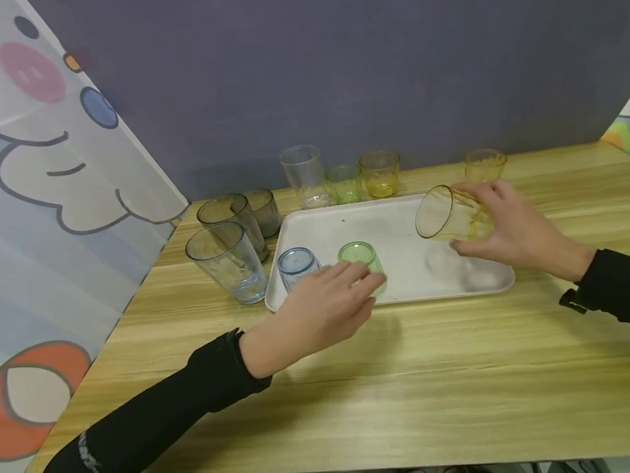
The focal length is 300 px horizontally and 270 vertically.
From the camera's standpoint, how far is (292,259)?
45.1 cm

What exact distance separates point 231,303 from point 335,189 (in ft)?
1.030

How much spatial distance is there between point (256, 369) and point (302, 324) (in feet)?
0.201

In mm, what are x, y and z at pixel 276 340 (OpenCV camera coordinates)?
(-36, 110, 287)

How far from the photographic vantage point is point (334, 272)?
0.320 m

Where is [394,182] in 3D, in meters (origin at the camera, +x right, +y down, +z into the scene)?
(0.166, -0.125, 0.602)

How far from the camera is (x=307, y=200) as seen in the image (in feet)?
2.107

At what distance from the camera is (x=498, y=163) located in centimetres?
52.2

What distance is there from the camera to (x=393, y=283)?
450 mm

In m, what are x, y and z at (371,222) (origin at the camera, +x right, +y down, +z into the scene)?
(0.111, -0.030, 0.564)

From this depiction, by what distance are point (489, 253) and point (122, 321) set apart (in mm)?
583

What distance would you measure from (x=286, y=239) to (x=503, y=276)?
14.84 inches

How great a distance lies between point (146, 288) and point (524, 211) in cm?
63.9

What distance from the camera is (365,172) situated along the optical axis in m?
0.595

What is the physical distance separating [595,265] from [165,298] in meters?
0.631

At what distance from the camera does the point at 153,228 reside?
2.150ft

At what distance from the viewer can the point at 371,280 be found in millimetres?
309

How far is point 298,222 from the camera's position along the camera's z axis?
615 mm
